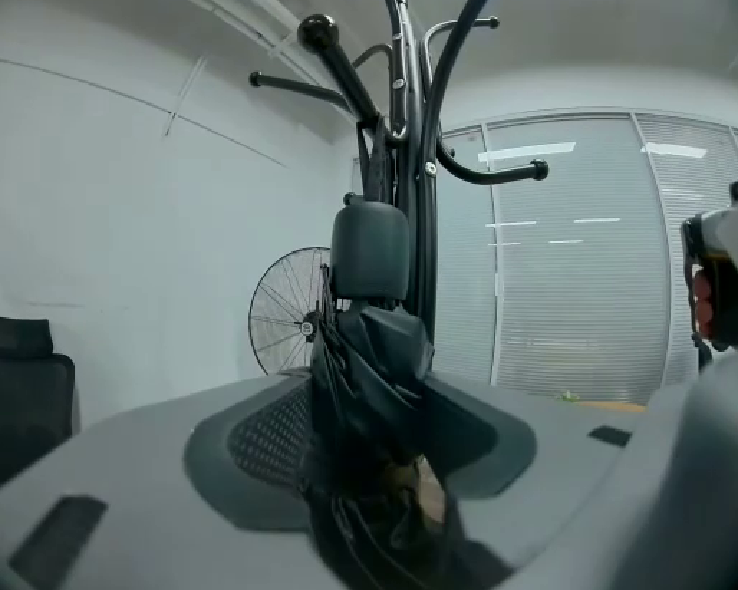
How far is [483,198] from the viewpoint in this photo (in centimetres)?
116.8

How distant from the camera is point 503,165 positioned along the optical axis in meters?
1.085

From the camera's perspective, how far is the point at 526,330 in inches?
42.50

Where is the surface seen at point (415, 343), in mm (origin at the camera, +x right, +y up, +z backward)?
(19, -20, -88)

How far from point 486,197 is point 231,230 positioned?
155.5 centimetres

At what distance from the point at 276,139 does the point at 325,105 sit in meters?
0.884

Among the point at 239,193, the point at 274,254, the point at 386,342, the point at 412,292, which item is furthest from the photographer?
the point at 274,254

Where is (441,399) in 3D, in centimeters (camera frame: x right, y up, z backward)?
(2.6, -3.9, -7.5)

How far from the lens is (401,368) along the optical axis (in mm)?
85

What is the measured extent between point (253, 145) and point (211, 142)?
0.307 meters

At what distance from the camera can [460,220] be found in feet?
4.082

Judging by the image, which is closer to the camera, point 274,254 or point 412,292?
point 412,292

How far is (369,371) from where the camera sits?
83mm

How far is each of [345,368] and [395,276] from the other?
1.80 inches

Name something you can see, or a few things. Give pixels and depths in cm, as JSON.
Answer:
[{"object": "coat stand", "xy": [408, 122], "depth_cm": 14.8}, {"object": "black folded umbrella", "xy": [365, 338], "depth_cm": 8.5}]

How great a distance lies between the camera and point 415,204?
0.504ft

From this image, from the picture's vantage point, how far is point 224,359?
110.4cm

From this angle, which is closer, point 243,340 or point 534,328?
point 534,328
